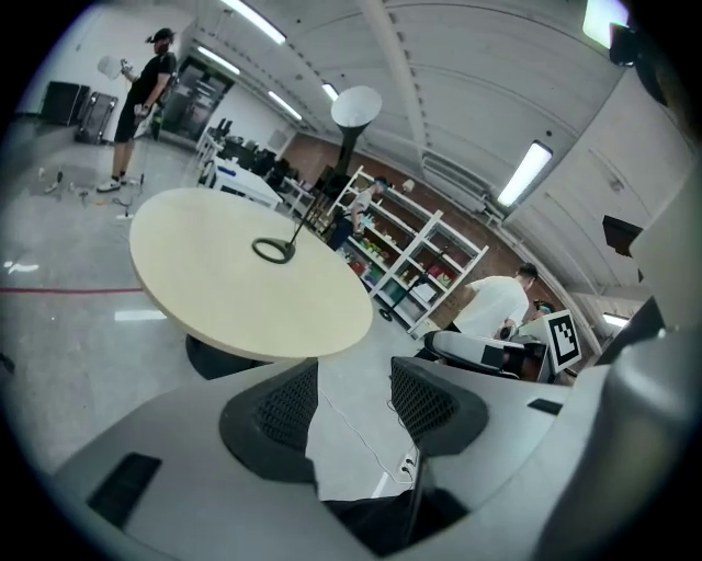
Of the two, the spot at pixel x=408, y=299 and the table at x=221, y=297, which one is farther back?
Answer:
The spot at pixel x=408, y=299.
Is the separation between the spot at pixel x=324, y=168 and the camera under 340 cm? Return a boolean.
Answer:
False
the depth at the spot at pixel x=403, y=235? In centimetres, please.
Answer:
About 328.2 cm.
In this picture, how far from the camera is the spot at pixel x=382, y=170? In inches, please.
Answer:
About 139.3 in.
